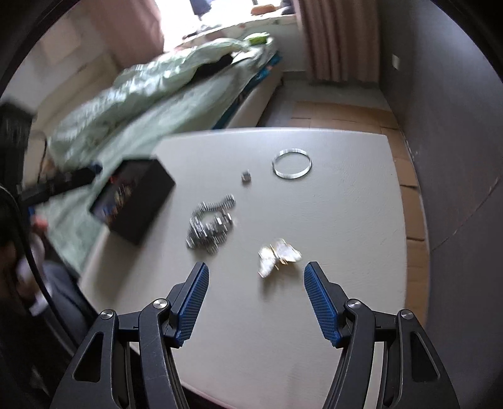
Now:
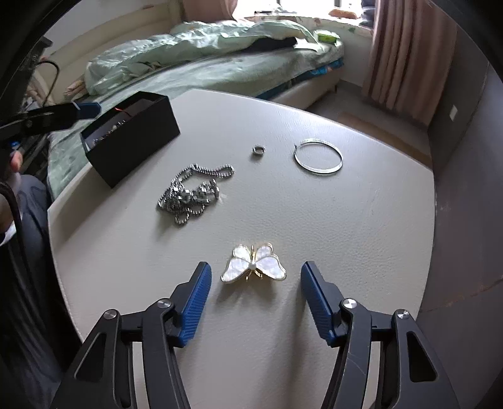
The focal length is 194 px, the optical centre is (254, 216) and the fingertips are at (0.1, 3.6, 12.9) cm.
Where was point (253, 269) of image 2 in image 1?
[279, 261]
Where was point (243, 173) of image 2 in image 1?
[242, 198]
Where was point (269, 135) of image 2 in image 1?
[248, 160]
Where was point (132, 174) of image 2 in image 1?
[150, 229]
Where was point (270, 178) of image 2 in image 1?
[264, 195]
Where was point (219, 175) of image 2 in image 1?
[225, 206]
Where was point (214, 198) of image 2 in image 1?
[230, 224]
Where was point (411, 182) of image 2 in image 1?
[369, 153]
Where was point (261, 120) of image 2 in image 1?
[235, 149]
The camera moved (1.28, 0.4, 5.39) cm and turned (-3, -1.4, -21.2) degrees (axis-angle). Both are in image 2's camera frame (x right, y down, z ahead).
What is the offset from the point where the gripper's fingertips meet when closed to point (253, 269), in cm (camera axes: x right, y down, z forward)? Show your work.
Match in image 1: (279, 261)
Lens distortion: small
Without the rotation = (279, 261) rotated by (3, 1.4, 21.2) degrees = (267, 258)
Disparity in x = 267 - 253 = 14 px
Pixels from centre = 267 - 254 = 13 px
Depth = (focal length × move right - pixels from centre × move ahead) / disparity = (194 × 1.28 - 13 × 5.39) / 14 = (248.32 - 70.07) / 14 = 178.25 / 14 = 12.7 cm
Right of the camera = (x - centre x) × depth / focal length = (253 - 254) × 12.7 / 194 = -0.1 cm
Down from the camera = (y - centre y) × depth / focal length = (269 - 216) × 12.7 / 194 = 3.5 cm
From the fingertips = (right, down, depth) - fingertips = (-0.1, 3.5, 12.7) - (0.1, 3.6, 12.9) = (-0.2, -0.1, -0.2) cm
Is that point where the fingertips would close? yes
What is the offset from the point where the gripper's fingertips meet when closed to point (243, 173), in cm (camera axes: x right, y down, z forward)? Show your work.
Match in image 1: (242, 198)
Lens distortion: small
Without the rotation = (242, 198) rotated by (3, 1.4, 21.2) degrees = (256, 186)
Disparity in x = 256 - 243 = 13 px
Pixels from centre = 256 - 254 = 2 px
Depth = (focal length × move right - pixels from centre × move ahead) / disparity = (194 × 1.28 - 2 × 5.39) / 13 = (248.32 - 10.78) / 13 = 237.54 / 13 = 18.3 cm
Right of the camera = (x - centre x) × depth / focal length = (243 - 254) × 18.3 / 194 = -1.0 cm
Down from the camera = (y - centre y) × depth / focal length = (173 - 216) × 18.3 / 194 = -4.1 cm
From the fingertips = (right, down, depth) - fingertips = (-1.0, -4.1, 18.3) - (0.1, 3.6, 12.9) = (-1.1, -7.7, 5.4) cm
Is that point where the fingertips would close? no
